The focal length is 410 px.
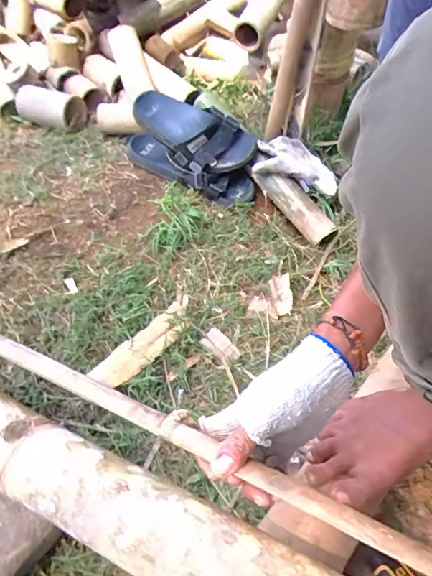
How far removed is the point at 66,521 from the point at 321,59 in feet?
2.639

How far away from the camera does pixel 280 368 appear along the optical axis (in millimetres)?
380

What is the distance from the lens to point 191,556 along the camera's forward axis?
12.46 inches

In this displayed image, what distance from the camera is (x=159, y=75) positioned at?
1.013 m

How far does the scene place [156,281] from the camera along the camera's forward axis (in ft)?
2.396

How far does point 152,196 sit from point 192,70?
41.8cm

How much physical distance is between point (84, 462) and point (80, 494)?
28 mm

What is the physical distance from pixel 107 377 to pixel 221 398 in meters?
0.178

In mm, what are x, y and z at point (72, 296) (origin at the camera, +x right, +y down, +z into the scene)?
(-241, 14, 691)

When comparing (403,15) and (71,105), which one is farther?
(71,105)

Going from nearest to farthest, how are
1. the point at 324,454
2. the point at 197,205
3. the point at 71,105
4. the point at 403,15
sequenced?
the point at 403,15 → the point at 324,454 → the point at 197,205 → the point at 71,105

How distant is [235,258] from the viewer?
771mm

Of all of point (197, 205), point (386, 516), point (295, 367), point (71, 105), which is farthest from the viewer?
point (71, 105)

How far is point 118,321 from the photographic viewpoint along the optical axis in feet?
2.239

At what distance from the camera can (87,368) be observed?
64.4cm

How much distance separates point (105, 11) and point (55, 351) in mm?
1101

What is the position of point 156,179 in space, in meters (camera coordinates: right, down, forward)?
(-0.123, -0.222, 0.846)

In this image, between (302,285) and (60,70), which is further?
(60,70)

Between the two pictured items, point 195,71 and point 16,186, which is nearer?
point 16,186

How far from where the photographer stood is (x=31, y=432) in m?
0.399

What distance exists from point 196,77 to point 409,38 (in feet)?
3.132

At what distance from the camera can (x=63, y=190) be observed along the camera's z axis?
2.732 feet

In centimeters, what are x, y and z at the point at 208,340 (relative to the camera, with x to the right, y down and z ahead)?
(-1.2, 8.5, 67.6)
